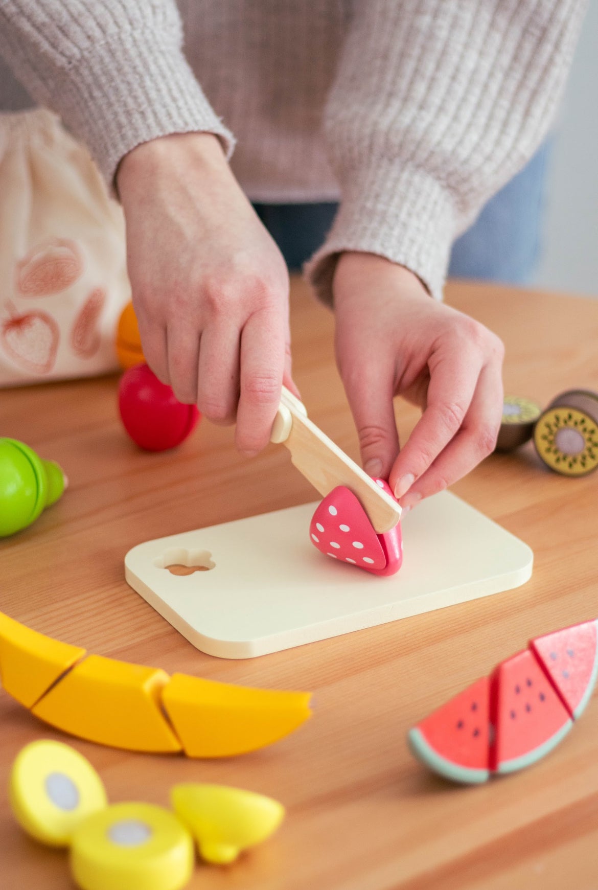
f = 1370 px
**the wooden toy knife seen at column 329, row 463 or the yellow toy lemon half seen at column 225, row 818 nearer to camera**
the yellow toy lemon half

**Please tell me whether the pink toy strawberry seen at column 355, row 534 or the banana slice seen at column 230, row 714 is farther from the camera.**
the pink toy strawberry

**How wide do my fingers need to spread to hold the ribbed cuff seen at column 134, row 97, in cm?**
~8.3 centimetres

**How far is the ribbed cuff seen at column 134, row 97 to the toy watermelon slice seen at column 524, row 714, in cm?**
~38.7 centimetres

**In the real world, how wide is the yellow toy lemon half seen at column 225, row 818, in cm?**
~3.7 centimetres

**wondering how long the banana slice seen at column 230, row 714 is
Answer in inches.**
~2.1 inches

